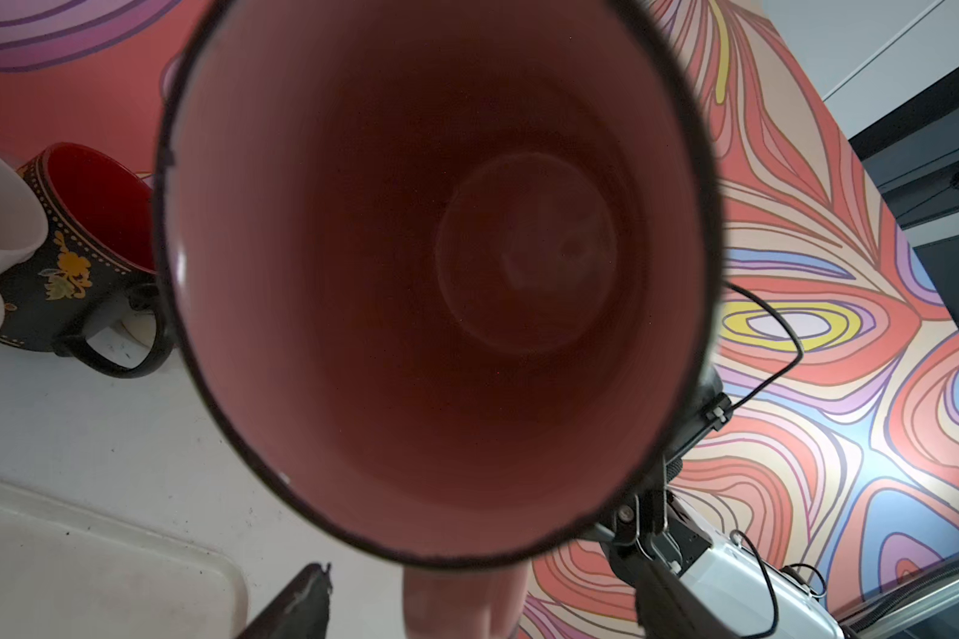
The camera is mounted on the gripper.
- How far ahead of the fingertips, along the approach axis, is the handle at (74, 346)?
- approx. 22.3 centimetres
- left or right of the gripper, the handle at (74, 346)?
- left
- How much should the claw move across and up or down to aim at the mug at (86, 278)?
- left by 27.0 centimetres; up by 0.7 centimetres
- how far forward must the claw go to be level with the mug at (86, 278)
- approx. 21.5 centimetres
